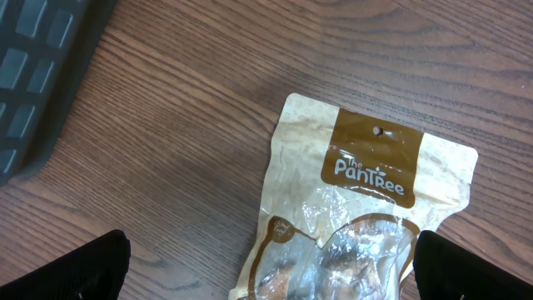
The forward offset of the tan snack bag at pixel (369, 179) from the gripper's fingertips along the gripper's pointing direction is 0.098 metres.
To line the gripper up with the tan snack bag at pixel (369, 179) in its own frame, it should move 0.075 metres to the right and 0.034 metres down.
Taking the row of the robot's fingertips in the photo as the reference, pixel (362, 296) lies below it.
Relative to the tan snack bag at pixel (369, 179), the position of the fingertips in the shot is lower.
